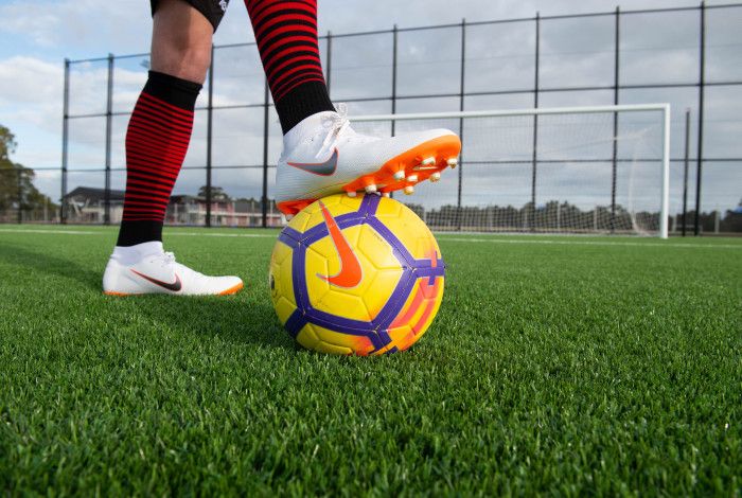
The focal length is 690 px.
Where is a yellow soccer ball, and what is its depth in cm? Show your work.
Location: (357, 277)
Endpoints: (270, 274), (442, 277)
Size in the image = sqrt((442 - 270)**2 + (277 - 274)**2) = 172 px
Actual size ~ 21.7 cm
Depth = focal length * actual size / size in the image = 690 * 21.7 / 172 = 87.1 cm
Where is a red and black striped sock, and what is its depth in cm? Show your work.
Location: (155, 154)
Endpoints: (136, 243), (172, 77)
Size in the image = sqrt((172 - 136)**2 + (243 - 77)**2) = 170 px
Actual size ~ 31.9 cm
Depth = focal length * actual size / size in the image = 690 * 31.9 / 170 = 129.5 cm
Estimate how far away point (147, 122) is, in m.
1.283
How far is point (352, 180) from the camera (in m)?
0.920
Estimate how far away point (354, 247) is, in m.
0.870
